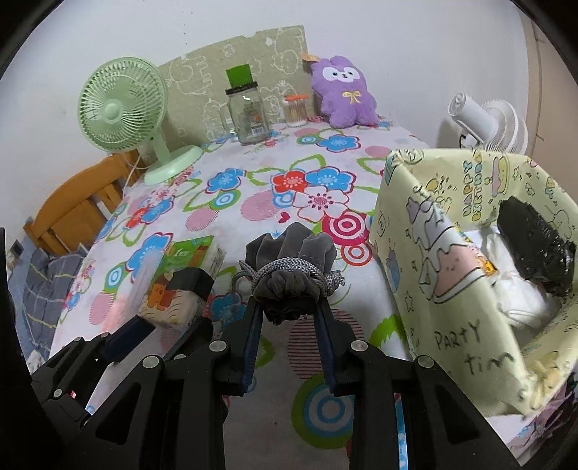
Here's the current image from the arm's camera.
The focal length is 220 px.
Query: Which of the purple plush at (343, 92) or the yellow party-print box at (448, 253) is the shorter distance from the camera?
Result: The yellow party-print box.
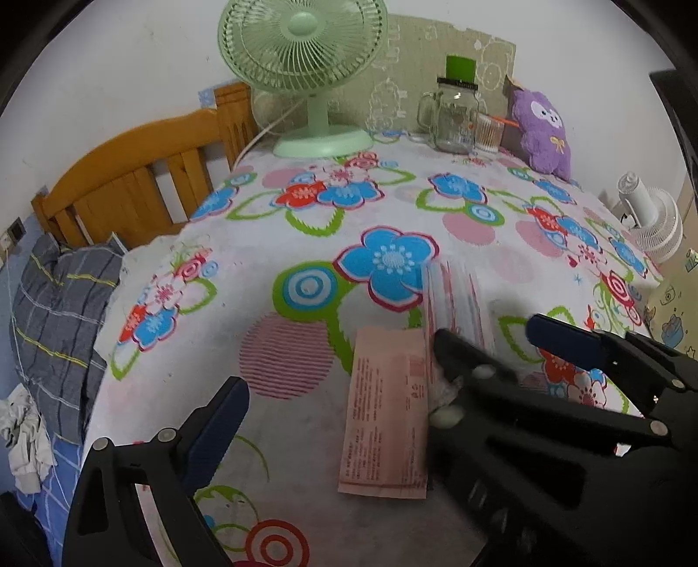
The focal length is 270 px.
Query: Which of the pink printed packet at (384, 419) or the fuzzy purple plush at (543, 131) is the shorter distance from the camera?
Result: The pink printed packet.
